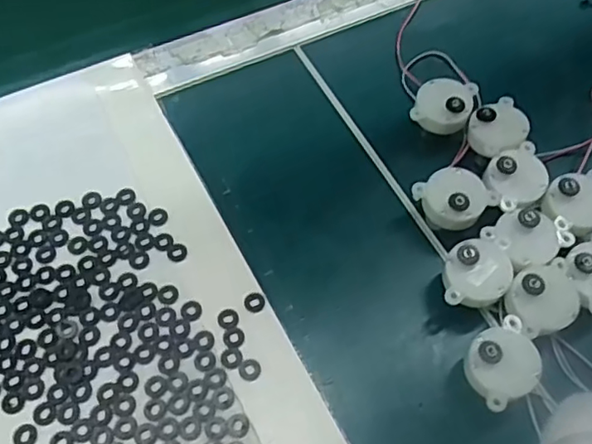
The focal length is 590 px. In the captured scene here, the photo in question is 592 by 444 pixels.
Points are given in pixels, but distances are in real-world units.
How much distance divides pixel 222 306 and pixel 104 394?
0.070 metres

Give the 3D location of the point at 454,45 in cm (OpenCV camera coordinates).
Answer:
(10.5, -11.6, 39.2)

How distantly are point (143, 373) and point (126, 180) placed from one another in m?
0.112

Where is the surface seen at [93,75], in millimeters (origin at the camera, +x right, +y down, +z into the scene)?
(-129, -93, 378)

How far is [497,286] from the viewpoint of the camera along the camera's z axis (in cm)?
28.7

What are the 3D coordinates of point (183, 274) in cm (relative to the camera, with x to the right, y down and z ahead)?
(-5.9, 2.8, 31.3)

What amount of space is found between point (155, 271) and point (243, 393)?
0.080m

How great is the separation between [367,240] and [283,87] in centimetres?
11.6

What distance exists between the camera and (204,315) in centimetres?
30.2

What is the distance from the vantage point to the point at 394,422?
280mm

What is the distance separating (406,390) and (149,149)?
19.7 cm

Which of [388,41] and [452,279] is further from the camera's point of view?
[388,41]

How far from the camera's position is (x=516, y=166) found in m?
0.320

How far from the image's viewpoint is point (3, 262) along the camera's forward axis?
0.313 m

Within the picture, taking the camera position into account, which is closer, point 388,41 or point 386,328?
point 386,328

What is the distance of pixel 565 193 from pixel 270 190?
15.7cm

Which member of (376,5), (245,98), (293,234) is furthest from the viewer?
(376,5)

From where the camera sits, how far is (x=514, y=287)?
286mm

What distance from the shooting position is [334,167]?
348 millimetres

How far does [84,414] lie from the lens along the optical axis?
277mm

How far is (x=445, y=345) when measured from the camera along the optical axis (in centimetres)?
29.8

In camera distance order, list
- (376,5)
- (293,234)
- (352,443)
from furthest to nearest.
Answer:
(376,5), (293,234), (352,443)

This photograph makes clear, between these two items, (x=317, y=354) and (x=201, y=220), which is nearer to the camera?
(x=317, y=354)
